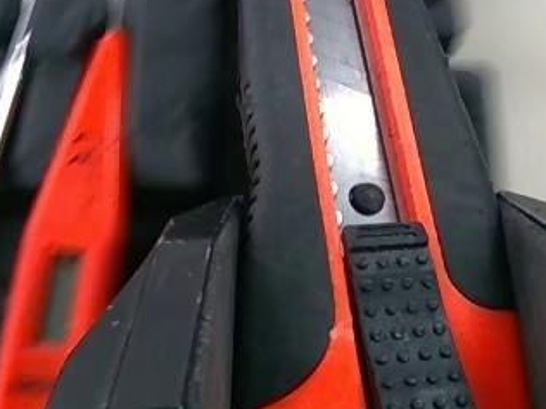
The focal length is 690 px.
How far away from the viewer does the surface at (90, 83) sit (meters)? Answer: 0.142 m
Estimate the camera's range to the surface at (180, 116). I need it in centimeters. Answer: 13.7 cm
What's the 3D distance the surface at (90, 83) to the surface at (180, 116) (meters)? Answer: 0.021 m
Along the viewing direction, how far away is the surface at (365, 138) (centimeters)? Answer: 11.2 cm
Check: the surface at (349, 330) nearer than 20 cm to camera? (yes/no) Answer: yes
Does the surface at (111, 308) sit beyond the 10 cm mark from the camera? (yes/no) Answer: no
